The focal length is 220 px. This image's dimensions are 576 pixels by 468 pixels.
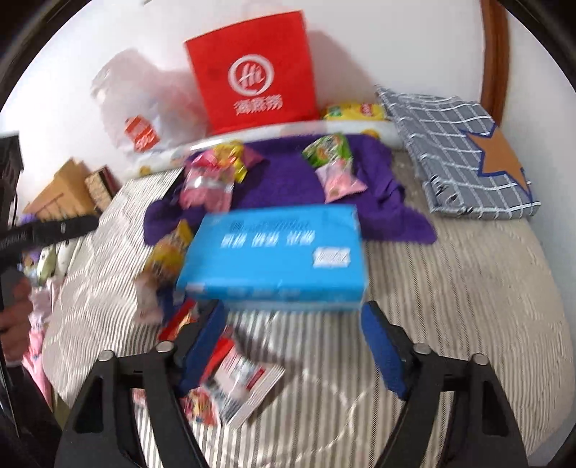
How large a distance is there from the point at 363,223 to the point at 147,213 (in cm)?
28.9

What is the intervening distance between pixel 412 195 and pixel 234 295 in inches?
10.56

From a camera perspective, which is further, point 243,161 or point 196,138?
point 196,138

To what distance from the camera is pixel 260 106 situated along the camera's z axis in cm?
36.8

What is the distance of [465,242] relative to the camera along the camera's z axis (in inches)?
8.40

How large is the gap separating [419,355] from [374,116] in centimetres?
46.0

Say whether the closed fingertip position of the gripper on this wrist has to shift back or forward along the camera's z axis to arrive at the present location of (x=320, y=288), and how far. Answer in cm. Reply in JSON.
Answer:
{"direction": "forward", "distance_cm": 2.4}

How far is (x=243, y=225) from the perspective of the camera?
194 mm

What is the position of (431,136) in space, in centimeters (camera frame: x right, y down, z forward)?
(23.7, -18.3, 28.9)

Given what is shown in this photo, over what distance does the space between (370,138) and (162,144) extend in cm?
43.2

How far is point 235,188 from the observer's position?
0.333m

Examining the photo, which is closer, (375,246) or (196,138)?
(375,246)

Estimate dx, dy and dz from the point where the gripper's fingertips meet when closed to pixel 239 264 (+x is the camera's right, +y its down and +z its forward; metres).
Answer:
(-0.042, -0.021, 0.040)

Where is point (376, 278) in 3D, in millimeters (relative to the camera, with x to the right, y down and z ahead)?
(83, 34, 207)

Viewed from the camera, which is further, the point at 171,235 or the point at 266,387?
the point at 171,235

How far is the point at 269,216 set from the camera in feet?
0.644

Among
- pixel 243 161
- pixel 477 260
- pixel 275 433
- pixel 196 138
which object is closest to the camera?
pixel 275 433

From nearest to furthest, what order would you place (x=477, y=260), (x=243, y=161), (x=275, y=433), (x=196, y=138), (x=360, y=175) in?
(x=275, y=433) → (x=477, y=260) → (x=360, y=175) → (x=243, y=161) → (x=196, y=138)

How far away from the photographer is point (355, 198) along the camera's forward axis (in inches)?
10.68

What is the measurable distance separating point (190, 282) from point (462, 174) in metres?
0.365

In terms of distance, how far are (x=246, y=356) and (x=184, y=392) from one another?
0.421 feet

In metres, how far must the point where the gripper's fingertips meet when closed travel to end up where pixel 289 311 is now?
0.070

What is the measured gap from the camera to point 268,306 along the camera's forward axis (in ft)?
0.614

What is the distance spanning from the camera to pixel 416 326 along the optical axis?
169 millimetres

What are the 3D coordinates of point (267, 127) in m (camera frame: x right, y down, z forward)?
(-0.045, -0.214, 0.365)

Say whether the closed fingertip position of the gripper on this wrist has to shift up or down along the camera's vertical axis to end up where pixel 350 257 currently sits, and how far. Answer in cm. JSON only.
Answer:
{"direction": "up", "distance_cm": 2.7}

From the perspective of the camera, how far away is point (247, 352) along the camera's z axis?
178 mm
